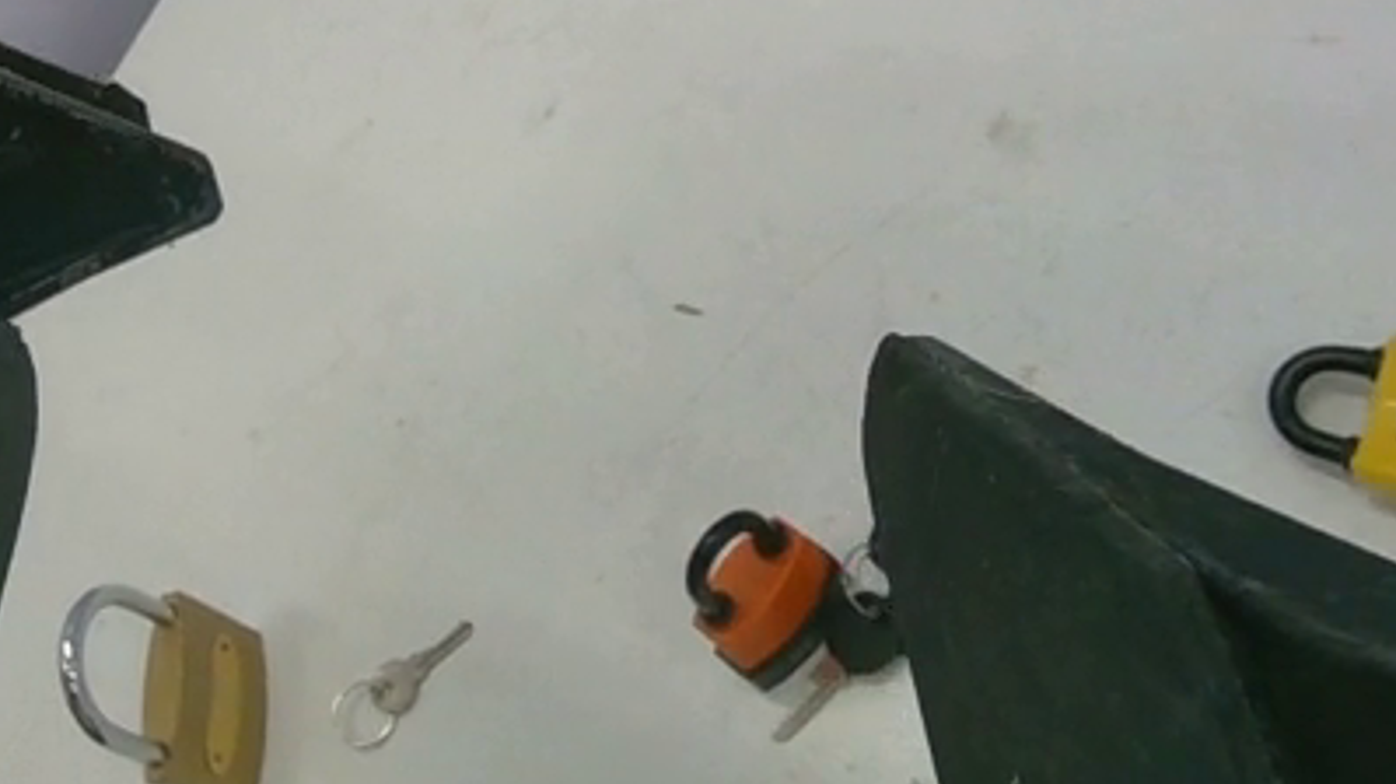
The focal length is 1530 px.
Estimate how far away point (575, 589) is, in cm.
52.5
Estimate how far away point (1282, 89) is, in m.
0.492
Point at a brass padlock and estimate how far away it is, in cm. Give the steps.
Location: (204, 736)
Edge pixels: (152, 783), (174, 592)
Size in pixels = √((174 - 152)² + (783 - 592)²) = 192 px
True size ≈ 6.5 cm
Distance from the camera = focal length × true size / size in pixels = 1530 × 6.5 / 192 = 51.8 cm
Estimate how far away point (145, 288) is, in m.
0.722
